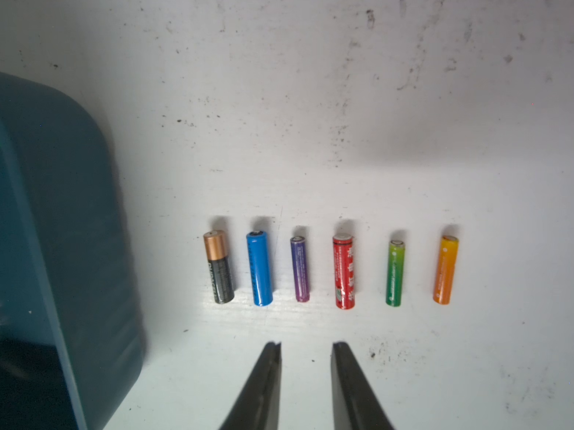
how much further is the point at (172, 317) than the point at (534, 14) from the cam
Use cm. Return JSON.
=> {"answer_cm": 7.7}
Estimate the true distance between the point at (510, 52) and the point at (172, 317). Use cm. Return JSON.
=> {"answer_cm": 27.8}
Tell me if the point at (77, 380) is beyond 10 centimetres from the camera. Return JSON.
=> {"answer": true}
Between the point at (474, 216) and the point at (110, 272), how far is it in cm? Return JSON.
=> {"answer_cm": 24.1}
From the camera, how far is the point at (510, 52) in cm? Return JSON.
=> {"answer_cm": 13.1}
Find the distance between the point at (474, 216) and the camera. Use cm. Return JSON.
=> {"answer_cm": 15.4}
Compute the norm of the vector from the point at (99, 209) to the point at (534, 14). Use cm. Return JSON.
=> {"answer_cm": 27.1}
